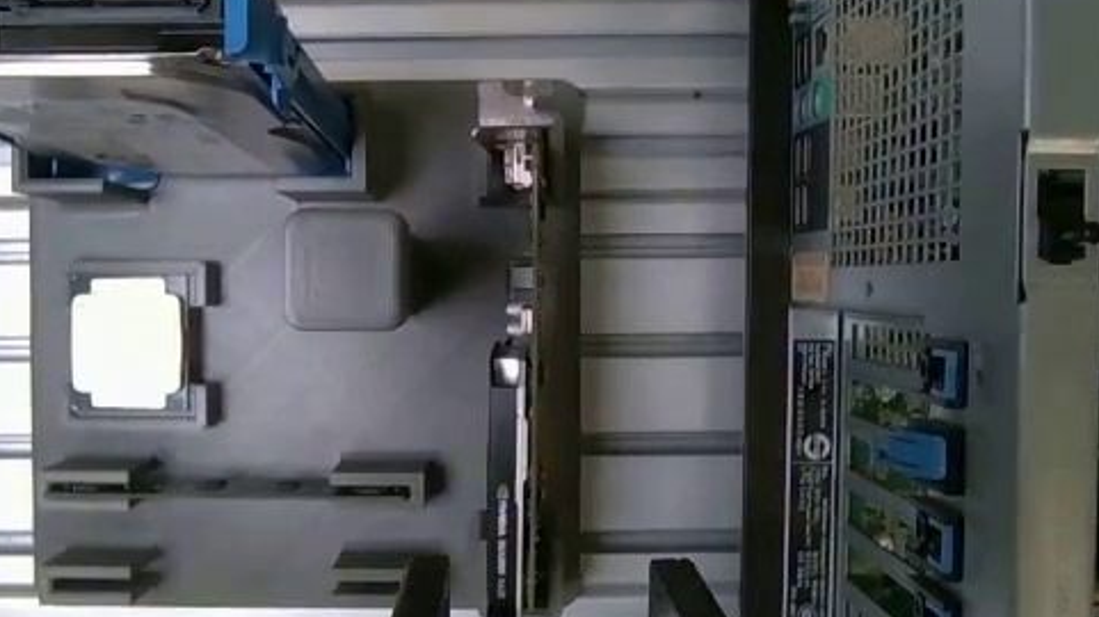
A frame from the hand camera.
Q1. The grey block near [346, 257] width in centimetres? Leave out the unit.
A1. 2.9

Q2. How far is the grey block near [346, 257] from me, looking through this camera in centimetres? Leave out the unit.
A2. 21.4

